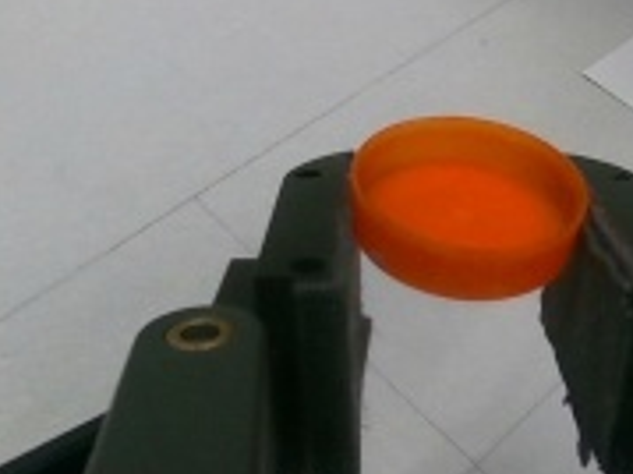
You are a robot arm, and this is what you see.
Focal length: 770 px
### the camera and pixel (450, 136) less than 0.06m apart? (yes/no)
No.

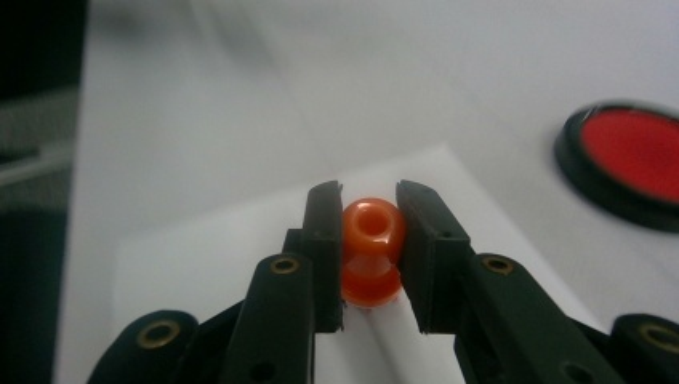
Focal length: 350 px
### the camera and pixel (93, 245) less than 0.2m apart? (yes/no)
Yes.

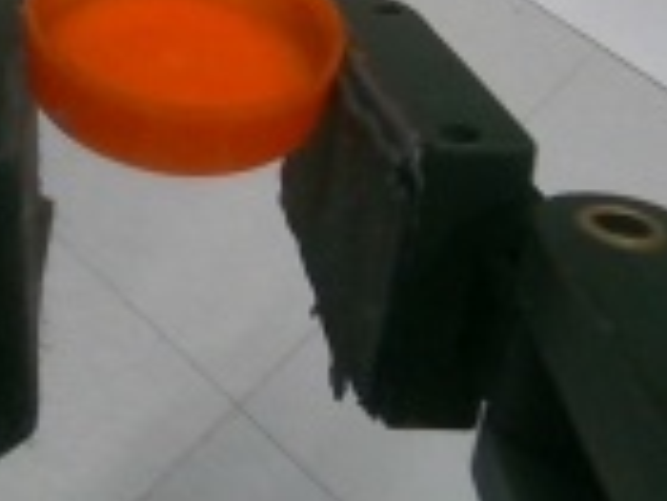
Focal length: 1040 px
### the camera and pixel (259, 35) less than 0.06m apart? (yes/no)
No.

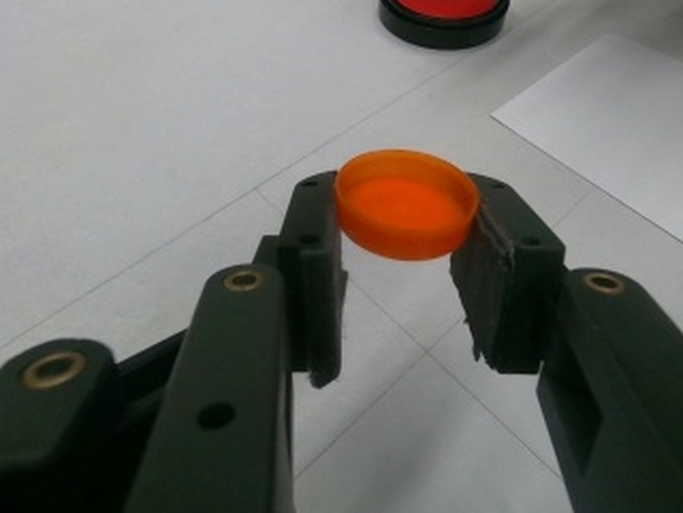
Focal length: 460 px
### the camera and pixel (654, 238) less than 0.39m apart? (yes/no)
Yes.

